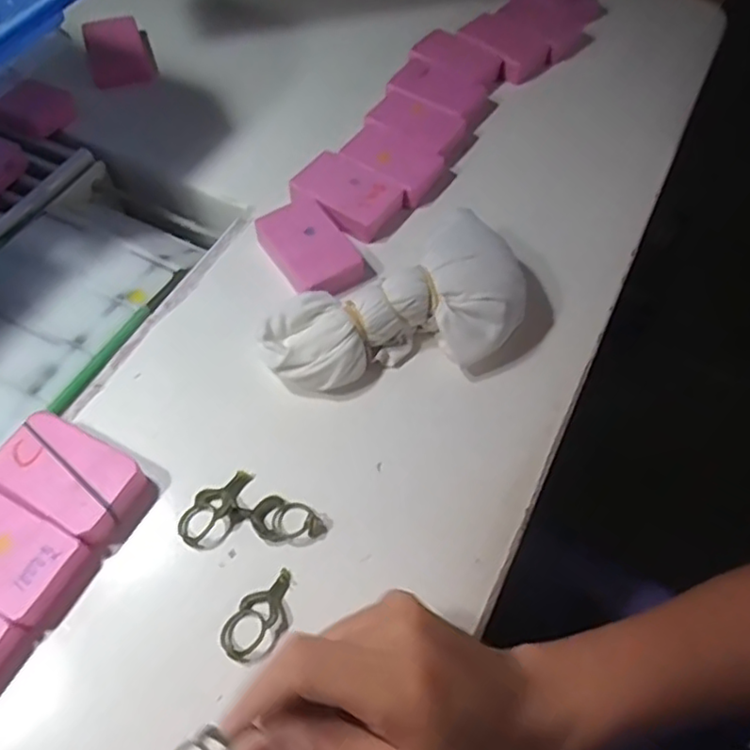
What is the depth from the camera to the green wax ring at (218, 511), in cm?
34.1
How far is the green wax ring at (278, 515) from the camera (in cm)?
33.9
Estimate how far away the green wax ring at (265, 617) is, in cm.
31.6
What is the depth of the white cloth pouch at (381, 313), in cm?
38.6
